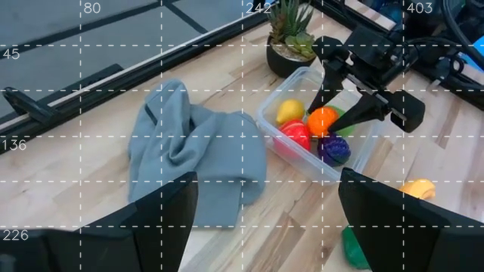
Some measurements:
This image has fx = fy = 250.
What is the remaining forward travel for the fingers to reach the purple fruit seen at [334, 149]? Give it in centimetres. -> around 24.5 centimetres
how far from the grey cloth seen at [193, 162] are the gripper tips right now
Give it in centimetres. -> around 19.2 centimetres
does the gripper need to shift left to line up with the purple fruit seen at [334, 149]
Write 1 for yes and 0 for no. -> 0
